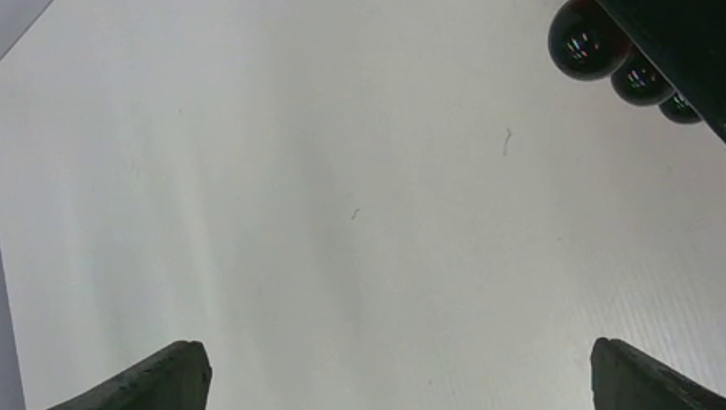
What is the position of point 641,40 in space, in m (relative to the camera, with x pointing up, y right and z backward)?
(0.048, 0.082, -0.211)

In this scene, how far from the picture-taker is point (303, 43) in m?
0.58

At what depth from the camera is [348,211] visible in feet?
1.77

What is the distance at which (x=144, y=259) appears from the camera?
0.72 m

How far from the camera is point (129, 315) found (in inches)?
29.05

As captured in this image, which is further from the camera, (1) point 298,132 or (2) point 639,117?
(1) point 298,132

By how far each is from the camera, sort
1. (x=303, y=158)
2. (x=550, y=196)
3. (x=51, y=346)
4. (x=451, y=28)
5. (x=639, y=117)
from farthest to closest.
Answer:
(x=51, y=346) → (x=303, y=158) → (x=451, y=28) → (x=550, y=196) → (x=639, y=117)

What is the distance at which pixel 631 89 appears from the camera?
29.7 cm

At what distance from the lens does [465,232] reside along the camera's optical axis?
46.8 cm

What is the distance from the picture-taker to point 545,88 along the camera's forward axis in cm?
43.4

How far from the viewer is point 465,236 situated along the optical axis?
46.8 centimetres

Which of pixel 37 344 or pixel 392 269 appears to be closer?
pixel 392 269

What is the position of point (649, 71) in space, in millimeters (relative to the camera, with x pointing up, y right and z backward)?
(54, 118, -291)

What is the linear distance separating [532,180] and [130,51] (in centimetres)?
47.7

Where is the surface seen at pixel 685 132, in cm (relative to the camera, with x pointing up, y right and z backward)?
(3.9, 17.4, -37.7)

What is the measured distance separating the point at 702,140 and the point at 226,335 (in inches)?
16.71

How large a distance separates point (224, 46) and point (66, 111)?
0.937 ft

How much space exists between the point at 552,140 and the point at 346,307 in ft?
0.66

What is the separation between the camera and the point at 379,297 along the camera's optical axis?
51.5 cm

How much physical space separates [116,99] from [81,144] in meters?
0.08

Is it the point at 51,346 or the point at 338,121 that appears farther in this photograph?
the point at 51,346

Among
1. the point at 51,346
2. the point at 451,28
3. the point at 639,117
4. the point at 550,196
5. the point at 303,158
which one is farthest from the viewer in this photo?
the point at 51,346

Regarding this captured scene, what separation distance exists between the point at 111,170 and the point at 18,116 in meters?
0.23
